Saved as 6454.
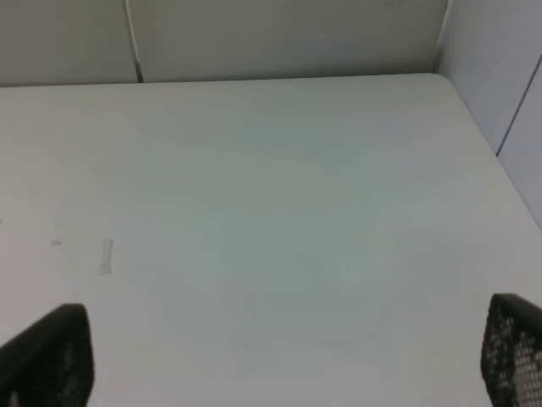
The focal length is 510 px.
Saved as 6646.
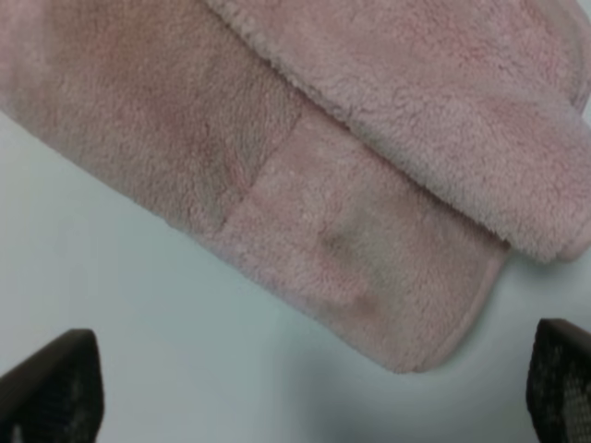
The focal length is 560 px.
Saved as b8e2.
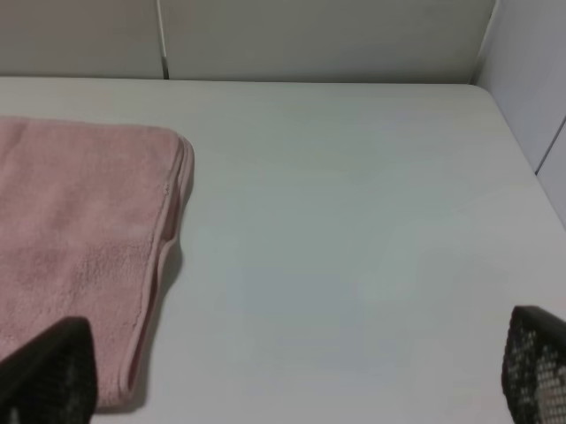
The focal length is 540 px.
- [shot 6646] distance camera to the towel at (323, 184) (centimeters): 20.3
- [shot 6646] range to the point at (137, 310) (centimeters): 24.9
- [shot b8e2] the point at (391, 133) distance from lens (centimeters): 62.0
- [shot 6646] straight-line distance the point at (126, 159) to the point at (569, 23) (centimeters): 16.6
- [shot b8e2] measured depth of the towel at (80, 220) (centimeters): 48.7
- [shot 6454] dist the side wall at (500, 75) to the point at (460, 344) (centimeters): 31.6
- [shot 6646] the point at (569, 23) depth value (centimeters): 20.4
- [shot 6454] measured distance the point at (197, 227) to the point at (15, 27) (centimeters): 36.2
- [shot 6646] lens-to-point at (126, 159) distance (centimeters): 20.0
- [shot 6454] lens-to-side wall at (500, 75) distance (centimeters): 57.5
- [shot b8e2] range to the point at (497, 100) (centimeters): 66.5
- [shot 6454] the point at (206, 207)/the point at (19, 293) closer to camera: point at (19, 293)
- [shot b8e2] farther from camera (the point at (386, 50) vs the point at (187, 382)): point at (386, 50)
